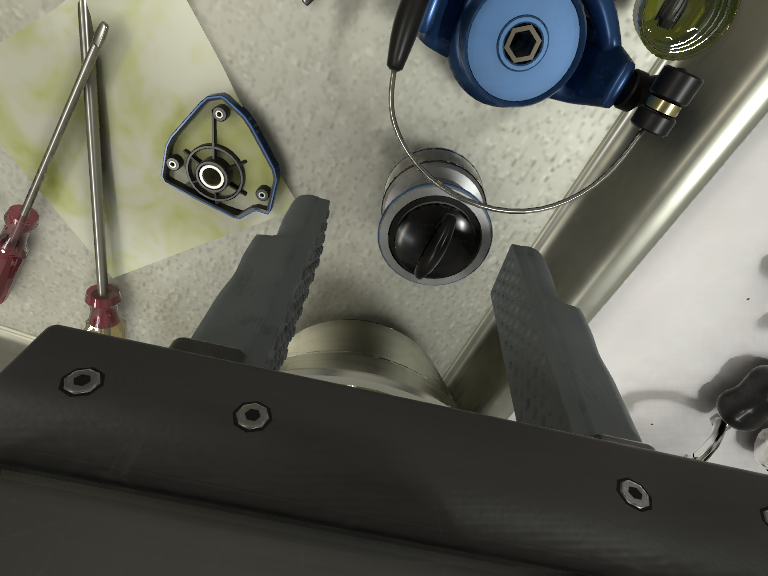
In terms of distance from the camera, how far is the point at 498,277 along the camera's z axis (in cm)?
15.4

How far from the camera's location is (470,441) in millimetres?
64

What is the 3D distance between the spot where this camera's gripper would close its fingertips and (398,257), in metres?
0.009

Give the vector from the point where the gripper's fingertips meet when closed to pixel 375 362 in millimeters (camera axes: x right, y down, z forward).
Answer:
(-13, 40, 23)

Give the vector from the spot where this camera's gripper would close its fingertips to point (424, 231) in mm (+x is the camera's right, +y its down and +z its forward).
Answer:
(3, -5, 0)

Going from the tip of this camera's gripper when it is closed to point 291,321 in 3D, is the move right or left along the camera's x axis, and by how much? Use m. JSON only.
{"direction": "left", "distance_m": 0.031}

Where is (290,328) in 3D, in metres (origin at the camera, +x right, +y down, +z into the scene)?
(-0.021, 0.009, 0.107)

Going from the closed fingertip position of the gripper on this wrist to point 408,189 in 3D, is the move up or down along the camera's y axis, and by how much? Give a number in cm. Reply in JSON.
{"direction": "up", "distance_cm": 1.8}

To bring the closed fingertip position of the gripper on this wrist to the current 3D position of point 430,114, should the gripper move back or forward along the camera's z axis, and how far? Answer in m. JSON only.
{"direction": "forward", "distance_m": 0.020}

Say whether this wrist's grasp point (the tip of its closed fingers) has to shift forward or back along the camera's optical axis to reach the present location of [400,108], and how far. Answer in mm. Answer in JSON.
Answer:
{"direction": "forward", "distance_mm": 20}

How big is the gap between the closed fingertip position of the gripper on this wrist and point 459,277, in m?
0.023

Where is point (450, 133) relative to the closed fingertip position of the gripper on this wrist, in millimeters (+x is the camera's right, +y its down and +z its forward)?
(15, -44, 24)

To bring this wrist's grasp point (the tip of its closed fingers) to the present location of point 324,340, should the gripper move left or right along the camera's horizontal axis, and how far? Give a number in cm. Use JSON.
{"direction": "left", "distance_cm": 3.4}

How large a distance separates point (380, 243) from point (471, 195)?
0.034 meters

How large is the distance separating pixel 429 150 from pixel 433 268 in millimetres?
49

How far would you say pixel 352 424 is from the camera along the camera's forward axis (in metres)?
0.061

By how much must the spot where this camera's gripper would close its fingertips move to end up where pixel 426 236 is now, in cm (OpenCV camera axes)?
(0.4, -0.4, 0.0)

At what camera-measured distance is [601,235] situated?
6.87 inches

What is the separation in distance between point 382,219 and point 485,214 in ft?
0.109

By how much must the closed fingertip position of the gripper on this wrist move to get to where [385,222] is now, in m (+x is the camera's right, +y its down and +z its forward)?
(-0.009, -0.009, 0.004)
